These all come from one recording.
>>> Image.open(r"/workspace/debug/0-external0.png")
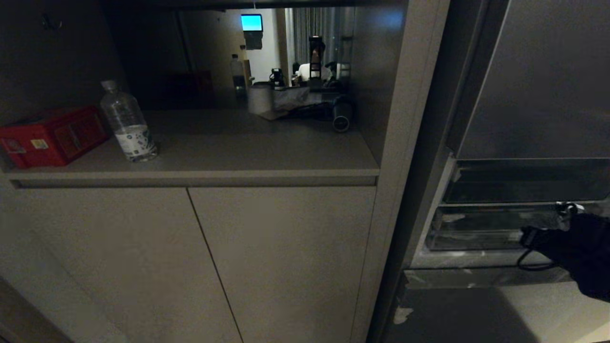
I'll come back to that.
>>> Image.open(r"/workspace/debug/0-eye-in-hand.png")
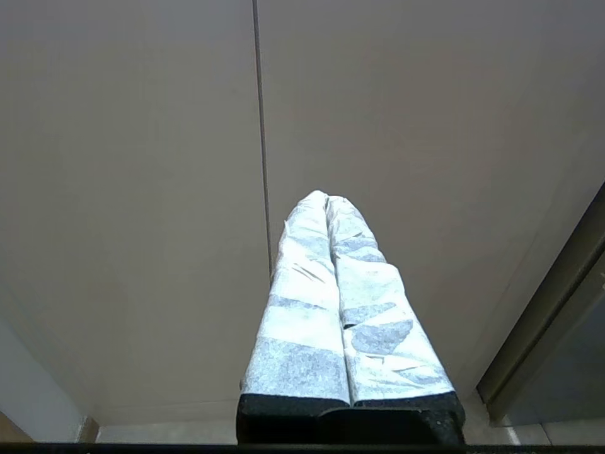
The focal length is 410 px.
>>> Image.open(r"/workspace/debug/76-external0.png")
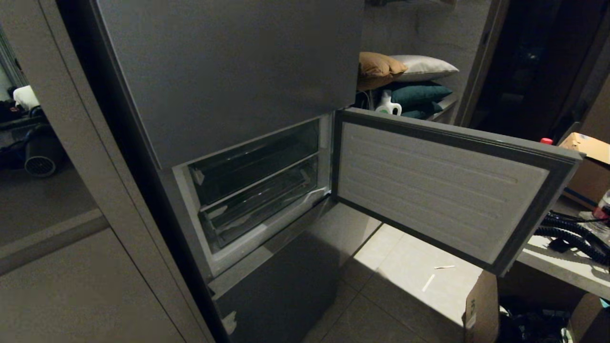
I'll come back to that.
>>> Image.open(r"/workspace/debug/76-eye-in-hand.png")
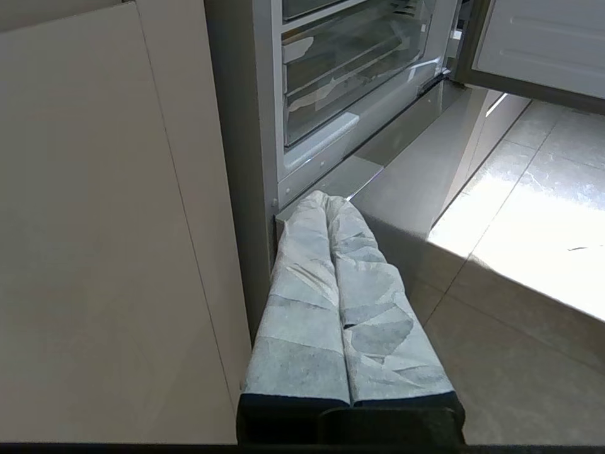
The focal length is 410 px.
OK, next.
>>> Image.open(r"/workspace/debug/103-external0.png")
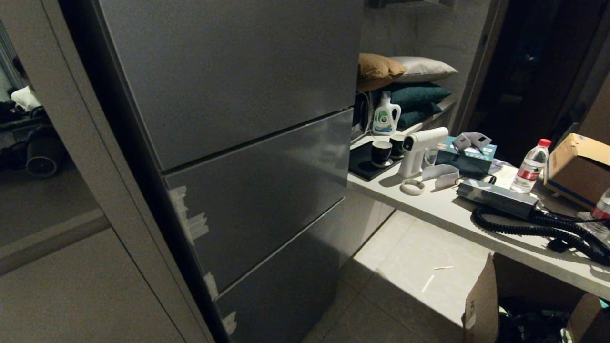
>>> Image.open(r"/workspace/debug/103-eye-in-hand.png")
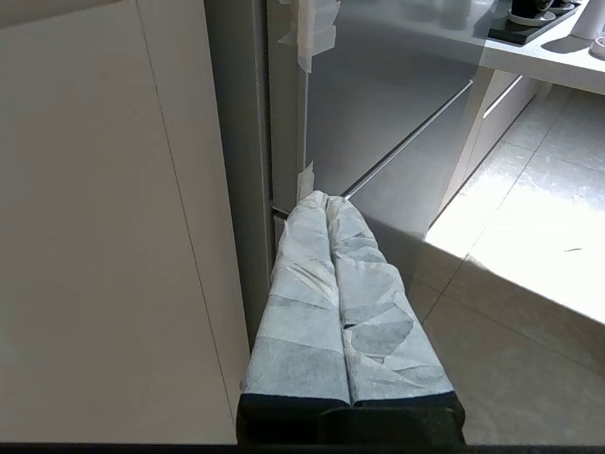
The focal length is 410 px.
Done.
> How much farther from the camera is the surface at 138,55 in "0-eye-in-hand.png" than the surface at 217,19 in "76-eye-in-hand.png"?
3.9 inches.
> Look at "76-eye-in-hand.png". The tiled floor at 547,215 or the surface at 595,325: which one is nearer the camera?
The surface at 595,325.
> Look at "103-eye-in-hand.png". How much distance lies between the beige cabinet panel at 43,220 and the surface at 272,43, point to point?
Roughly 11.0 inches.
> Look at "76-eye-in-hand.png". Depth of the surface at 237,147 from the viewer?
Roughly 21.9 inches.
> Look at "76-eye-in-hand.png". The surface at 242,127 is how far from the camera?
Roughly 21.0 inches.
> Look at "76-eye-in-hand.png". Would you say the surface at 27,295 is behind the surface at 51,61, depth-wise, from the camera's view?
Yes.
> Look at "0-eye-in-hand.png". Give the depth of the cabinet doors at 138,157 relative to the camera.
Roughly 25.6 inches.
